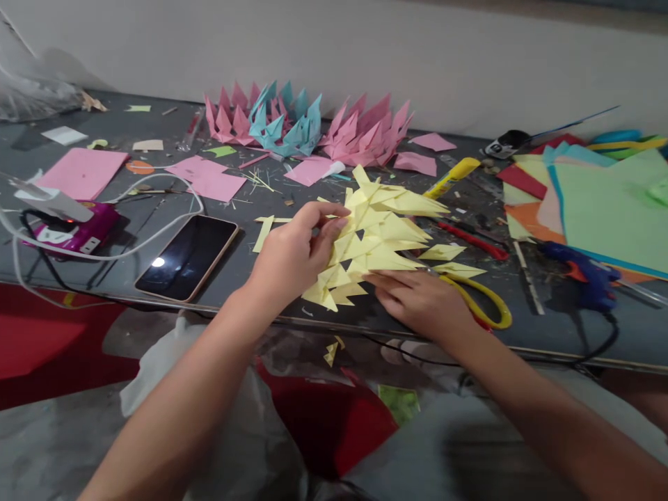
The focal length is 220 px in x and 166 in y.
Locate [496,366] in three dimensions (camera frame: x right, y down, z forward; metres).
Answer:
(0.150, 0.146, 0.247)

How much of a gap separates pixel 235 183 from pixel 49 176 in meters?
0.288

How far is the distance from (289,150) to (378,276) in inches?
13.60

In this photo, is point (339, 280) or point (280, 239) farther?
point (339, 280)

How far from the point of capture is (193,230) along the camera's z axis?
27.6 centimetres

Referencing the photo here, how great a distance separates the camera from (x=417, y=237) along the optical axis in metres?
0.219

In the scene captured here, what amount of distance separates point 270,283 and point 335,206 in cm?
9.9

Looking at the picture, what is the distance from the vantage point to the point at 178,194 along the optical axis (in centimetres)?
31.3

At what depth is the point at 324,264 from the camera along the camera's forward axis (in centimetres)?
18.8

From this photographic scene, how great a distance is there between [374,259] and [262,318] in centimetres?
11.9

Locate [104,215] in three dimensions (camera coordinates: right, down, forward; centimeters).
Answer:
(-30.5, -6.3, 23.8)

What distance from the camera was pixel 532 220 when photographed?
1.557 ft

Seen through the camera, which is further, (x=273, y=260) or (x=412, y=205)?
(x=412, y=205)

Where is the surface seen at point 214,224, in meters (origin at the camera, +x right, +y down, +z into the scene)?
(-0.172, -0.050, 0.290)

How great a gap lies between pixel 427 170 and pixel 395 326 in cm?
40.6

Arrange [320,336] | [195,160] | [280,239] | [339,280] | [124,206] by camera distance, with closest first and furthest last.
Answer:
[280,239], [339,280], [124,206], [195,160], [320,336]

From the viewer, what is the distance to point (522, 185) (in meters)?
0.523

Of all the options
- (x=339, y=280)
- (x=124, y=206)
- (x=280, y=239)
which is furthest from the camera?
(x=124, y=206)

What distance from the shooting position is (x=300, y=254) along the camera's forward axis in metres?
0.169

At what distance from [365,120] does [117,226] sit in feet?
1.705

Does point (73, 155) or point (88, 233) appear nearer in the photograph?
point (88, 233)

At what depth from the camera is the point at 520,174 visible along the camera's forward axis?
54.6cm

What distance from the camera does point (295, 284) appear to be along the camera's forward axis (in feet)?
0.578
